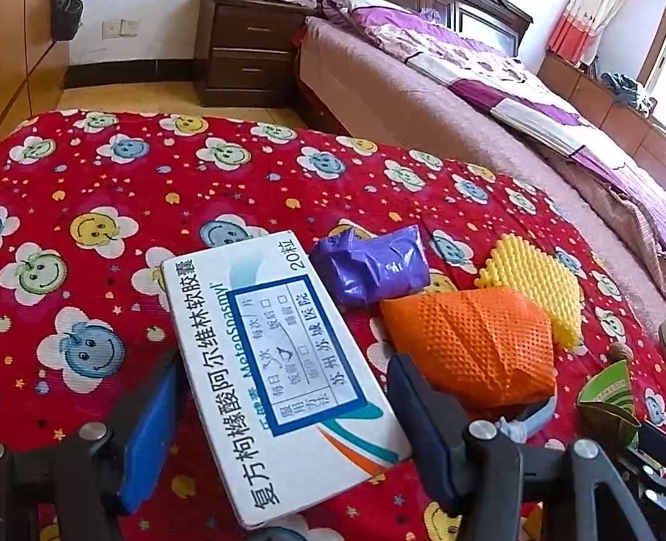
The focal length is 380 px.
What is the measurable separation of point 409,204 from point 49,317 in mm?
244

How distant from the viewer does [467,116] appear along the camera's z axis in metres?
0.915

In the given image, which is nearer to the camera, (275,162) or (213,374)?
(213,374)

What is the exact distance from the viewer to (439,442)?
77 millimetres

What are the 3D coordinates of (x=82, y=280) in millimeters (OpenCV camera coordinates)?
(-117, 6, 148)

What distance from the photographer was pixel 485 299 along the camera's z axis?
0.181 m

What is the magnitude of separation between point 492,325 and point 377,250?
0.069 meters

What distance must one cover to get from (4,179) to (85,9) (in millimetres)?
1698

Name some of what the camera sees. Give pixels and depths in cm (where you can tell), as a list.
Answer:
- yellow foam net [534, 278]
- crumpled purple wrapper [373, 268]: 17.6 cm
- orange foam net [473, 345]
- white medicine box [278, 375]: 10.0 cm

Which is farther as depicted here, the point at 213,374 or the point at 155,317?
the point at 155,317

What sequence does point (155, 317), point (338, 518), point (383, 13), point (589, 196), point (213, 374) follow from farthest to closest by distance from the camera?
point (383, 13)
point (589, 196)
point (155, 317)
point (338, 518)
point (213, 374)

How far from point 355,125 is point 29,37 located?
1.093 metres

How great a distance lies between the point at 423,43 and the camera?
4.371 feet

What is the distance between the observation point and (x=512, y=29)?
2.190m

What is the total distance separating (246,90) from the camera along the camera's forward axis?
1501 millimetres

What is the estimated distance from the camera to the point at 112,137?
0.758 feet

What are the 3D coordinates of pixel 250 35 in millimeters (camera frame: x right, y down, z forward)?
(-320, -982, 1321)

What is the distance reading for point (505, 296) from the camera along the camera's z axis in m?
0.184
